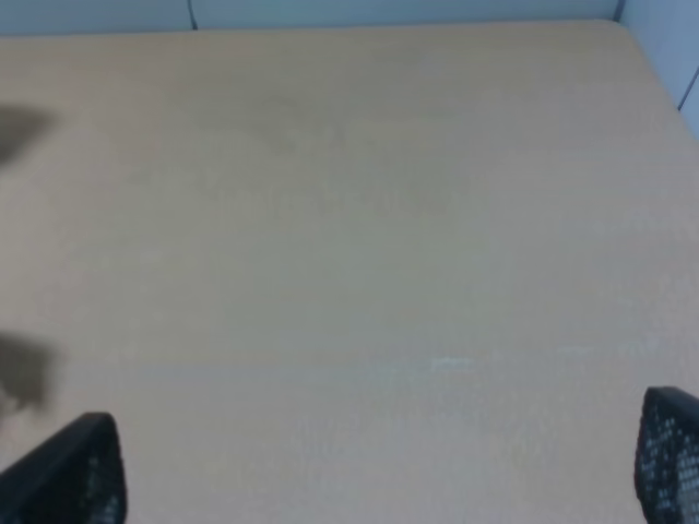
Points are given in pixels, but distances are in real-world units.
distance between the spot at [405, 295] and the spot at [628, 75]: 13.4 inches.
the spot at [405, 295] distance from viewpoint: 17.9 inches.
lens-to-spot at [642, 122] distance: 22.8 inches.
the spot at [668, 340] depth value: 17.1 inches.
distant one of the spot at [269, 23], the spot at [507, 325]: The spot at [269, 23].
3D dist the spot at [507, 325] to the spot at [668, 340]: 4.1 inches.
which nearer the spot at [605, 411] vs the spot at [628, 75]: The spot at [605, 411].
